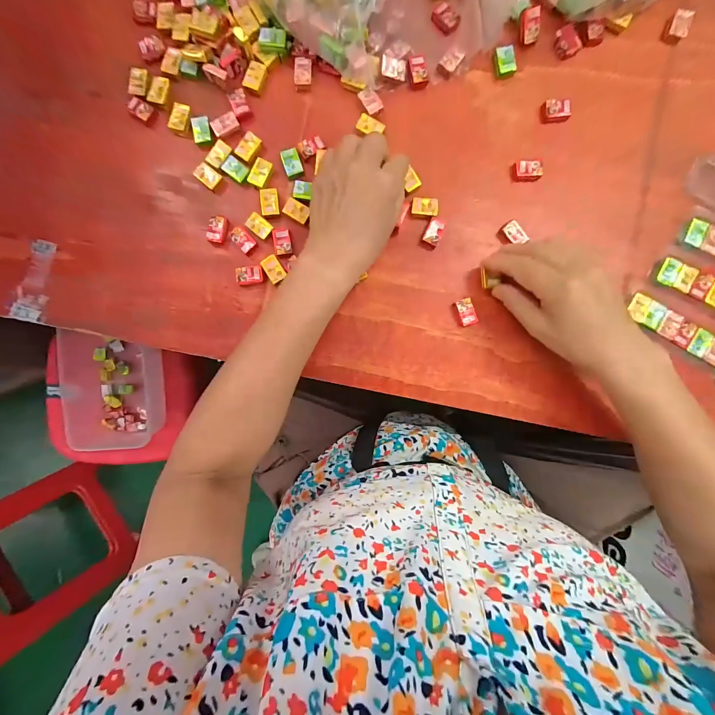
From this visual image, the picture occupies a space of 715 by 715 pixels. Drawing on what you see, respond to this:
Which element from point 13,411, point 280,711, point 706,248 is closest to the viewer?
point 280,711

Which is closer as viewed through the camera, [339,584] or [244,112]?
[339,584]

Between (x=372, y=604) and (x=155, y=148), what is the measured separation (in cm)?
42.9

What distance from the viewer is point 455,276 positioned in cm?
31.9

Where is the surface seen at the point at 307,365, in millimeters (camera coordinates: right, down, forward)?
(-49, 8, 309)

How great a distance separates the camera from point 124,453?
2.267ft

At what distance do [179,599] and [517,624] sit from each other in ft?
0.60

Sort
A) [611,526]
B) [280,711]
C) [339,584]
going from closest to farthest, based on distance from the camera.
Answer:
1. [280,711]
2. [339,584]
3. [611,526]

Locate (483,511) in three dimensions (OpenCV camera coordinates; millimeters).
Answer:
(98, 120, 247)

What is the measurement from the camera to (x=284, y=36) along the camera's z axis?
30.3 cm

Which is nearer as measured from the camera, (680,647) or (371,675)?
(371,675)

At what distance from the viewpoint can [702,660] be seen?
0.570 ft

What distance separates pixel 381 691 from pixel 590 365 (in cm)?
25.2

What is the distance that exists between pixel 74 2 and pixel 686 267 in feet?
2.17

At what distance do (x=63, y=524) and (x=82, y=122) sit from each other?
1293mm

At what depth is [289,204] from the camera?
0.31m

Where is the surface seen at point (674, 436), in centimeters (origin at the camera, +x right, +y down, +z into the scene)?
(24.3, 6.0, 24.3)

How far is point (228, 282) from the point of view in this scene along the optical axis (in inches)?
12.69

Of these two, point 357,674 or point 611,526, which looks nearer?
point 357,674

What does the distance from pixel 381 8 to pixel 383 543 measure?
0.47 meters

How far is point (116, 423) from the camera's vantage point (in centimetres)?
60.9

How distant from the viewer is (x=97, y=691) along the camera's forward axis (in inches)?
5.30

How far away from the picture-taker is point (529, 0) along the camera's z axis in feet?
1.00
